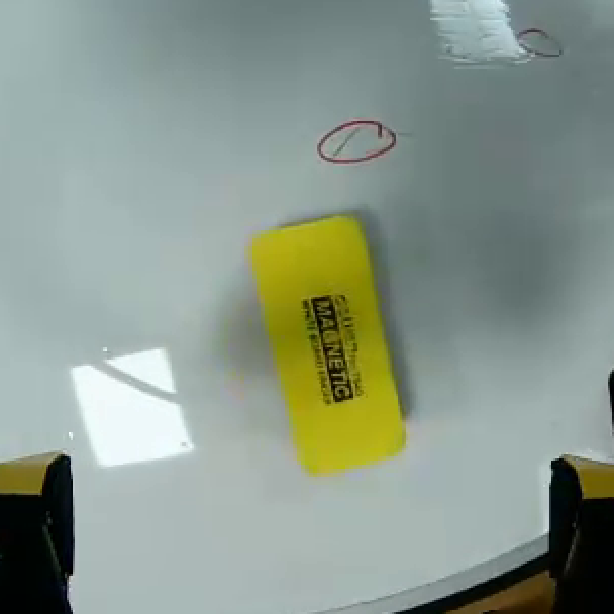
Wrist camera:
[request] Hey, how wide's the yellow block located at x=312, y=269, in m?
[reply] 0.046 m
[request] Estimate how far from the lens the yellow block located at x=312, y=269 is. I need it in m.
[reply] 0.176 m
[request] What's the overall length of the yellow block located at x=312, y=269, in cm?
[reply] 10.6 cm
